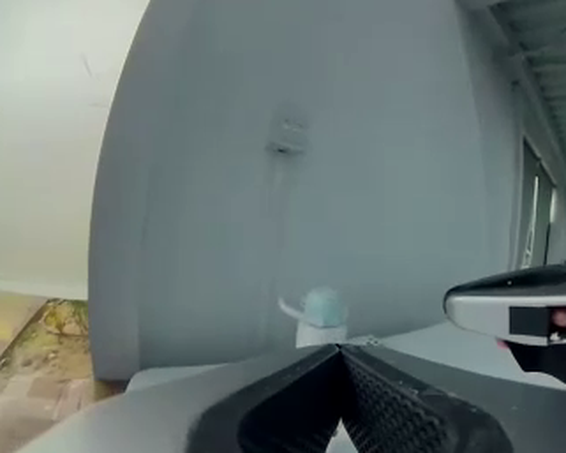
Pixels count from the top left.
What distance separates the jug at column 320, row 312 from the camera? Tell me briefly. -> Maybe 40.2 cm.
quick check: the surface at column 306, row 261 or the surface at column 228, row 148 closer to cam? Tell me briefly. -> I'd say the surface at column 228, row 148.
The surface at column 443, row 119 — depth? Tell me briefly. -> The camera is 92.3 cm from the surface at column 443, row 119.
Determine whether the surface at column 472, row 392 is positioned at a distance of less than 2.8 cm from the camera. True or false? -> False
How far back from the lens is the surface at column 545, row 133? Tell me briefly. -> Approximately 197.0 cm.
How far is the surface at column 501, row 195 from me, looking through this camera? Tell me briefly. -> Close to 132.5 cm.
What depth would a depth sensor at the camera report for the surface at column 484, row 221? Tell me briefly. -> It's 118.2 cm away.
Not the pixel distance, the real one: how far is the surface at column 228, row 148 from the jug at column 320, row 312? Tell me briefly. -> I'd say 37.2 cm.
